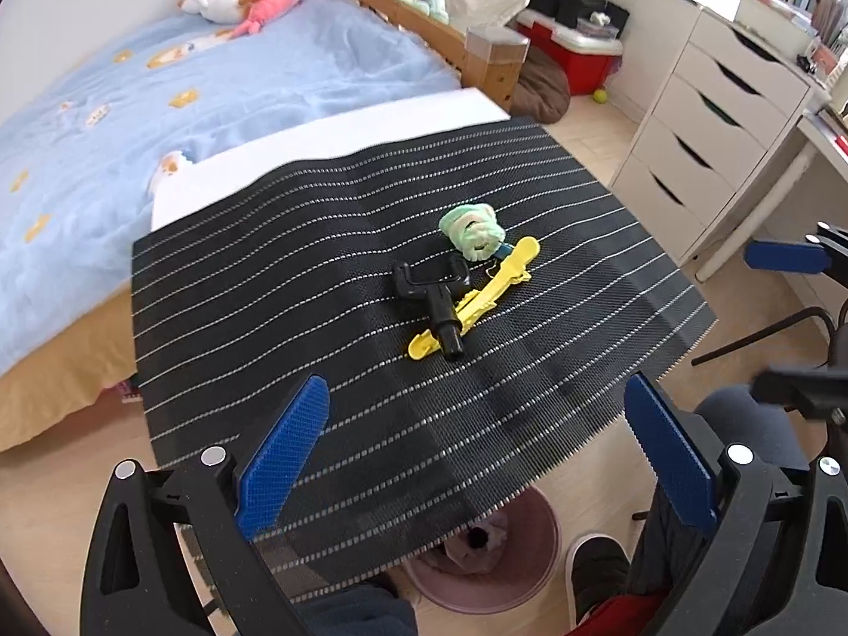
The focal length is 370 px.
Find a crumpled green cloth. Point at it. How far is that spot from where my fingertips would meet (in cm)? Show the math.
Where the fingertips would meet: pixel (476, 372), depth ≈ 13.1 cm
Crumpled green cloth: pixel (473, 231), depth ≈ 24.2 cm
Ahead = object depth − fingertip depth = 24.2 − 13.1 = 11.1 cm
Right of the fingertips ≈ -0.2 cm
Down from the fingertips ≈ -6.5 cm
Distance = √(ahead² + right² + down²) = √(11.1² + (-0.2)² + (-6.5)²) = 12.9 cm
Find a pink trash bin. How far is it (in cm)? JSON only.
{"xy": [515, 559], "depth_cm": 45.0}
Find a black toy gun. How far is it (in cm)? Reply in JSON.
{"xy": [434, 297], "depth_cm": 21.7}
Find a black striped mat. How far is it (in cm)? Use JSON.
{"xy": [294, 291], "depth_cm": 22.1}
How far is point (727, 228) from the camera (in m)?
0.921
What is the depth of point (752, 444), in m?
0.222
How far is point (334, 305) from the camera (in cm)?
22.0
